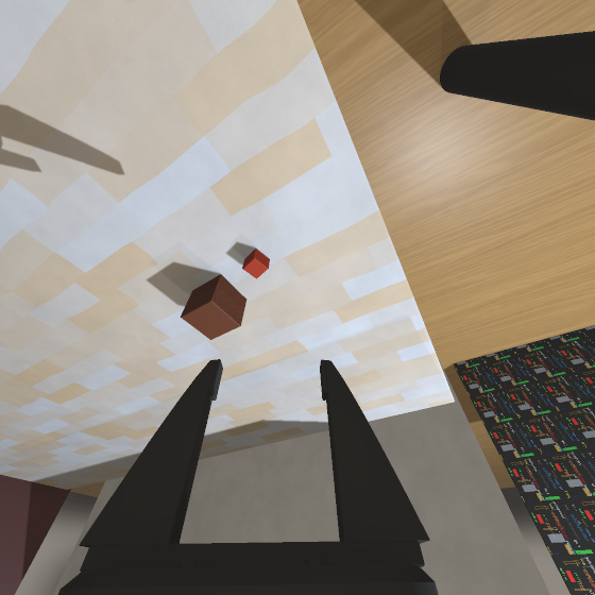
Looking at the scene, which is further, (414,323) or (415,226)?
(415,226)

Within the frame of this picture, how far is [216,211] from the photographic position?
229mm

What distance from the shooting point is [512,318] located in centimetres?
123.8

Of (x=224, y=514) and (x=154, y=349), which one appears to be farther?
(x=224, y=514)

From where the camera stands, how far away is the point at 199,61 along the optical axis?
164 millimetres

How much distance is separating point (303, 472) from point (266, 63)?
726mm

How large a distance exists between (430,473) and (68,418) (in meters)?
0.700

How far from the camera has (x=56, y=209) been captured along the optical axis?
228 millimetres

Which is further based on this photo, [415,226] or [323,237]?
[415,226]

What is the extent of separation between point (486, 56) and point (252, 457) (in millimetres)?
1045

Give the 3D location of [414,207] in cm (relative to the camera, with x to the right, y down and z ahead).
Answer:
(39.6, -30.3, 88.7)

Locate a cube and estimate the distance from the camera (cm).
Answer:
(256, 264), 24.4 cm

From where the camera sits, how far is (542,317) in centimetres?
123.2

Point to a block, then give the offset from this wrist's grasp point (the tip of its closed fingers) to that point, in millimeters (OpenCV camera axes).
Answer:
(215, 307), offset (-64, -26, 108)

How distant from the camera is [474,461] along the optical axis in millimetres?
480

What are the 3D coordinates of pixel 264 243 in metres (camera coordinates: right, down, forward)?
(-0.032, -0.051, 0.250)

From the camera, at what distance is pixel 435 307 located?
3.921ft

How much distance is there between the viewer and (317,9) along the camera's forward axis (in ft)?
1.924

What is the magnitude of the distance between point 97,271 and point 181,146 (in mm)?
167
